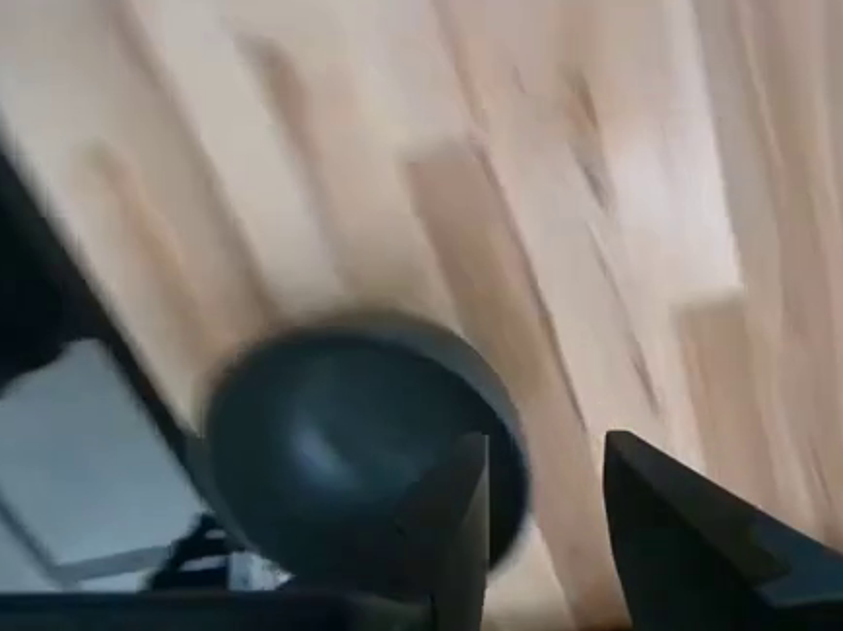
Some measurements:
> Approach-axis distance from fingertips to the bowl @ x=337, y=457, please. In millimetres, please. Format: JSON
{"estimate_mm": 189}
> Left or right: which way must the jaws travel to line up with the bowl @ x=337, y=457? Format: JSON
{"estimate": "left"}
